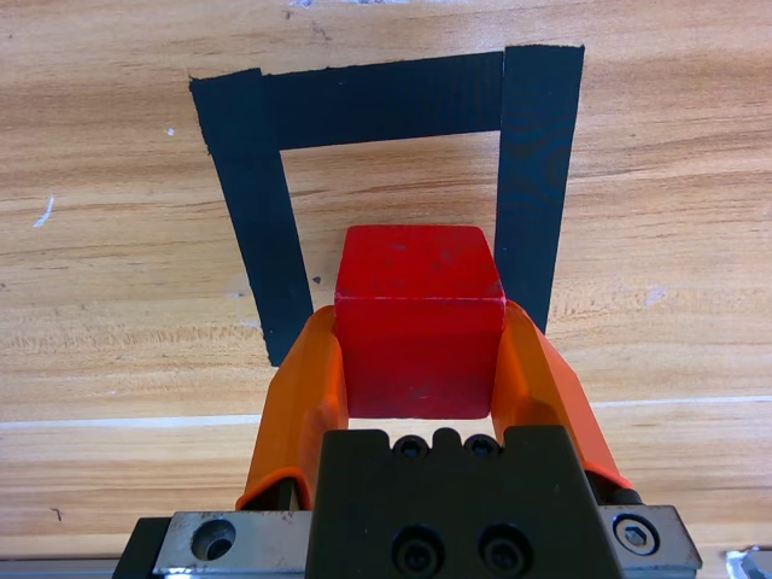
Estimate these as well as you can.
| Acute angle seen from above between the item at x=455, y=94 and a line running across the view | 6 deg |
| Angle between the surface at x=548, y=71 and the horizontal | 1 deg |
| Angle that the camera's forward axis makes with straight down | 34 deg |
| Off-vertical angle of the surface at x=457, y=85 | 90 deg |
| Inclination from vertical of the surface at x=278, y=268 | 90 deg |
